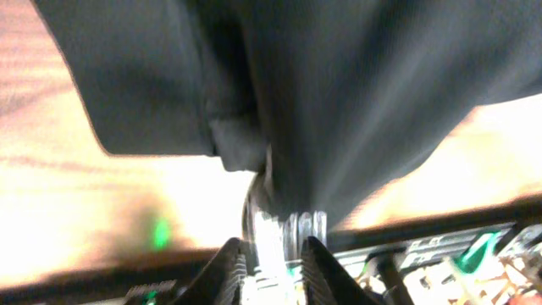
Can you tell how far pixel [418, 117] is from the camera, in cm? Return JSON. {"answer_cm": 19.1}
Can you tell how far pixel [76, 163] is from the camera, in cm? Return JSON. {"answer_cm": 18.3}
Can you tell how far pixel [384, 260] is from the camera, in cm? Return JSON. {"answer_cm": 30.8}
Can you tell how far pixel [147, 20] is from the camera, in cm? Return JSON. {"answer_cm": 13.4}
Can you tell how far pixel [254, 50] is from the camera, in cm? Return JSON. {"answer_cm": 14.0}
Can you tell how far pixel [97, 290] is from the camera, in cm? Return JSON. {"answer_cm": 26.8}
